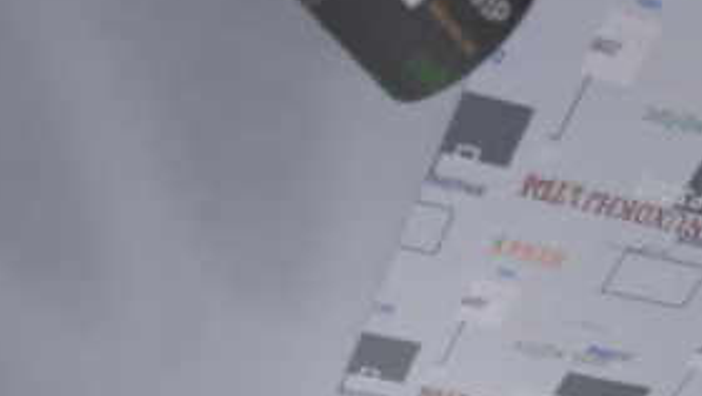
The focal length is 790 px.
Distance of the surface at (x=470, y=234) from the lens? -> 0.147 m
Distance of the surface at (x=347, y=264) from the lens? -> 0.148 m
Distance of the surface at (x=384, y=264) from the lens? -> 0.149 m
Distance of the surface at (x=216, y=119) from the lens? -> 0.131 m
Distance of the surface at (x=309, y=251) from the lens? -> 0.146 m
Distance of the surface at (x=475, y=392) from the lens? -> 0.168 m
